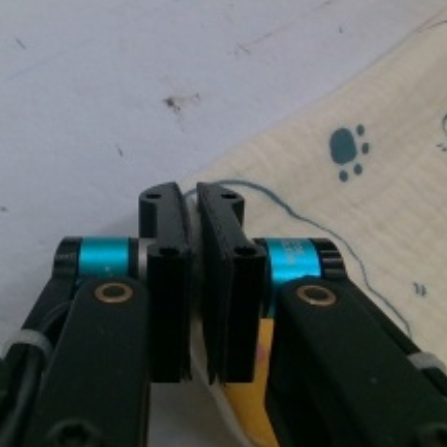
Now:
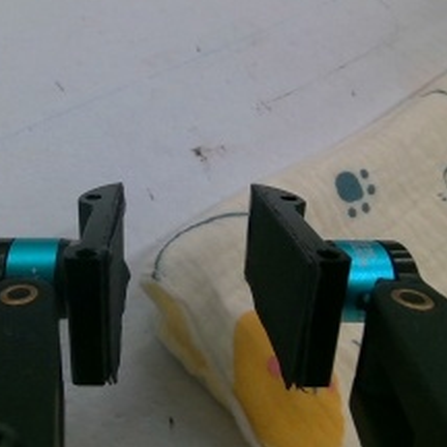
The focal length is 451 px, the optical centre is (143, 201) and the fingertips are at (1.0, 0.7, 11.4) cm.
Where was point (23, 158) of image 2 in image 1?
out of view
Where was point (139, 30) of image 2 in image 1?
out of view
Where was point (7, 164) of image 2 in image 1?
out of view
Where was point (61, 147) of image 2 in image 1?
[22, 107]
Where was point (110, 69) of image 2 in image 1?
[74, 21]
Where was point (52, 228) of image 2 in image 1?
[15, 192]
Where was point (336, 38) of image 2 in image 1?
out of view
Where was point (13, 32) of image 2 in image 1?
out of view
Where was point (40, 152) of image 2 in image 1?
[0, 113]
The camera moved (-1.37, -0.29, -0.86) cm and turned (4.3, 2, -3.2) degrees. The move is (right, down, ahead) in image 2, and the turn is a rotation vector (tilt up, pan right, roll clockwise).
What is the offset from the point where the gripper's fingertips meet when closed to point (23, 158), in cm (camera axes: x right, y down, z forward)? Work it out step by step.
In image 1: out of view, so can't triangulate
Depth: about 14.6 cm
Right of the camera = (x - centre x) * depth / focal length = (23 - 143) * 14.6 / 451 = -3.9 cm
Down from the camera = (y - centre y) * depth / focal length = (158 - 201) * 14.6 / 451 = -1.4 cm
From the fingertips = (right, down, depth) - fingertips = (-3.9, -1.4, 14.6) - (1.0, 0.7, 11.4) = (-4.9, -2.1, 3.2) cm
Between the fingers? no
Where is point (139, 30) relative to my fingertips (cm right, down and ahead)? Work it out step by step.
In image 1: out of view, so can't triangulate
Depth: about 19.4 cm
Right of the camera = (x - centre x) * depth / focal length = (139 - 143) * 19.4 / 451 = -0.2 cm
Down from the camera = (y - centre y) * depth / focal length = (30 - 201) * 19.4 / 451 = -7.4 cm
From the fingertips = (right, down, depth) - fingertips = (-0.2, -7.4, 19.4) - (1.0, 0.7, 11.4) = (-1.2, -8.1, 8.0) cm
Between the fingers? no
